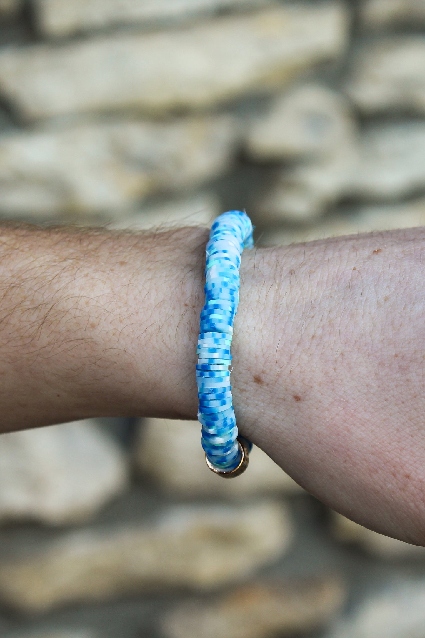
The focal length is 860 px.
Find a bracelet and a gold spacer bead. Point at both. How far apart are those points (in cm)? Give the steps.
Bracelet: pixel (219, 344), depth: about 22.1 cm
Gold spacer bead: pixel (239, 466), depth: about 23.1 cm
Offset in the image plane: about 3.3 cm
Depth offset = 23.1 - 22.1 = 1.0 cm
Distance = sqrt(offset in the image plane^2 + depth offset^2) = sqrt(3.3^2 + 1.0^2) = 3.4 cm
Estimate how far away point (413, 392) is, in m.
0.21
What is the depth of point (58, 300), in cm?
24.3
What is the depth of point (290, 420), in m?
0.23
